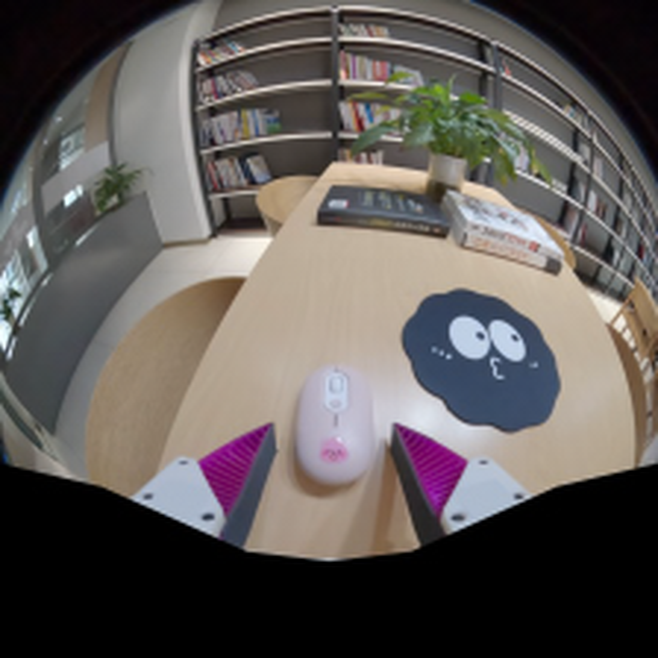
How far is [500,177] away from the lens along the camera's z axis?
46.4cm

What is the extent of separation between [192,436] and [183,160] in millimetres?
2176

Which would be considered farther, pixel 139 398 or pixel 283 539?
pixel 139 398

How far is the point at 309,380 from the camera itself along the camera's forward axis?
0.712ft

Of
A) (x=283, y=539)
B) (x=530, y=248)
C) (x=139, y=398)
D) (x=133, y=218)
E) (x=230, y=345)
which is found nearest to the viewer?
(x=283, y=539)

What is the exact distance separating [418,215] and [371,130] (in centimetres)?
26.0

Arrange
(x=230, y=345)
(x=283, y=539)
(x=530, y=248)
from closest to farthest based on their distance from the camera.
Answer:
(x=283, y=539)
(x=230, y=345)
(x=530, y=248)

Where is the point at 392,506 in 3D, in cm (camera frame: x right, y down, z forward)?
(4.8, 13.7, 15.7)

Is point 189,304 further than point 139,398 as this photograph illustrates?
Yes

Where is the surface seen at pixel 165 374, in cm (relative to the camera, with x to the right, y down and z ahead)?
(-26.6, 7.5, 35.2)

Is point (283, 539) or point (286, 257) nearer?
point (283, 539)

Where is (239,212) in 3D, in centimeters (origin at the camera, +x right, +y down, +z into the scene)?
(-89.6, -114.6, 226.7)

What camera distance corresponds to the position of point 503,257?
0.399 m

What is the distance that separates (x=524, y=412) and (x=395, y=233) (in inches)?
14.21

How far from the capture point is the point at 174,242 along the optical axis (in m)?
2.084

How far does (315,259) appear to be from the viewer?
14.72 inches

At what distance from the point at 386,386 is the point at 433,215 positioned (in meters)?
0.367

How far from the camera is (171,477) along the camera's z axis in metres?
0.079

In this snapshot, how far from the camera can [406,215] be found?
1.387ft

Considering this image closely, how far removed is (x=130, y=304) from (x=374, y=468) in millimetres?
2131

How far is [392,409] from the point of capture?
0.709ft

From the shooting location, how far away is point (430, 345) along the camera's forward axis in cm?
26.1

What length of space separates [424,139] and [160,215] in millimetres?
2419
